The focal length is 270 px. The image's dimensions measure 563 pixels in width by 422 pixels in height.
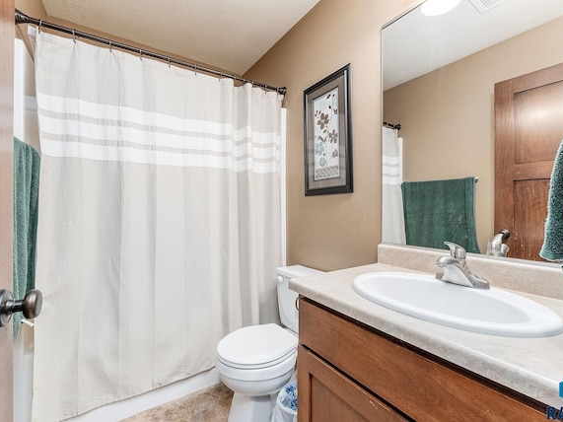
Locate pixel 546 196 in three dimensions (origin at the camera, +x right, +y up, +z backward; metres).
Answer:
(0.81, 0.04, -0.84)

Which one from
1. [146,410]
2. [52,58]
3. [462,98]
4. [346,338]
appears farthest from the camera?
[146,410]

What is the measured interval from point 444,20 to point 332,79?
0.57 metres

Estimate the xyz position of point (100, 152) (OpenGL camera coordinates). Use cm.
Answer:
(-95, 31, -137)

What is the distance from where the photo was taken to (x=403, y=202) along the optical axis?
1.23 m

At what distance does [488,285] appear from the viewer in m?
0.83

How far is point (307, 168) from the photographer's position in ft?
5.73

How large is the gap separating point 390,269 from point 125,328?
54.3 inches

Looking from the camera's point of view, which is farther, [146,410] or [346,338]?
[146,410]

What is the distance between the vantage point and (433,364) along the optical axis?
558 mm

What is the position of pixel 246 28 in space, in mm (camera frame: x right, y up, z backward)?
(-240, 1259, -1820)

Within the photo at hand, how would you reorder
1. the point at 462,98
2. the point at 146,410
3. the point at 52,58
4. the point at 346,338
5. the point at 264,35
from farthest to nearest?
the point at 264,35, the point at 146,410, the point at 52,58, the point at 462,98, the point at 346,338

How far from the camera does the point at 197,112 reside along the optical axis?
1635 mm

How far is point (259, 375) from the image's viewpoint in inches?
46.5

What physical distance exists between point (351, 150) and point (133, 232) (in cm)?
126

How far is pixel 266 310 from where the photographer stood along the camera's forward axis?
189cm

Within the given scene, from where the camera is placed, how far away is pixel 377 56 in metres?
1.31

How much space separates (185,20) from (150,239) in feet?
4.77

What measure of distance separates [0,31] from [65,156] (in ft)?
3.13

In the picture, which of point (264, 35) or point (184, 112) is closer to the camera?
point (184, 112)

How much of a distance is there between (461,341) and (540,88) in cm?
85

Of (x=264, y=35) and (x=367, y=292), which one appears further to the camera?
(x=264, y=35)

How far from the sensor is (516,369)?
1.48 ft
